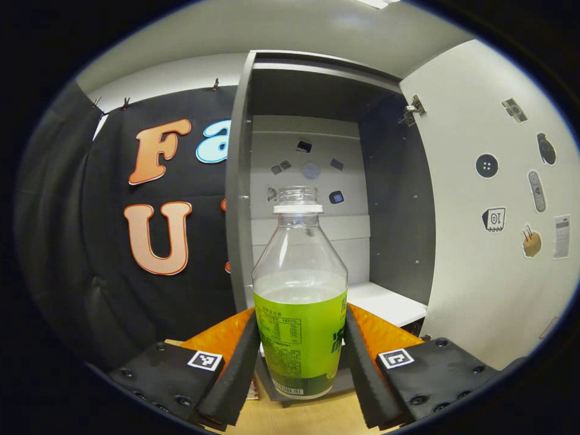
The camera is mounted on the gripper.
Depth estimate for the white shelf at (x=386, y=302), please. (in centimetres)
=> Estimated at 37.2 cm.
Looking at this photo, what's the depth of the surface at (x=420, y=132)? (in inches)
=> About 12.0 in.
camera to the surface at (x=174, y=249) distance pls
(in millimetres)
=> Roughly 594 mm.
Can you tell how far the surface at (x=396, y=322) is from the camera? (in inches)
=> Maybe 10.6 in.
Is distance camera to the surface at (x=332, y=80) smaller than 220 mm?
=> No.
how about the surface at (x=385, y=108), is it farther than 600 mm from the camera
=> No.
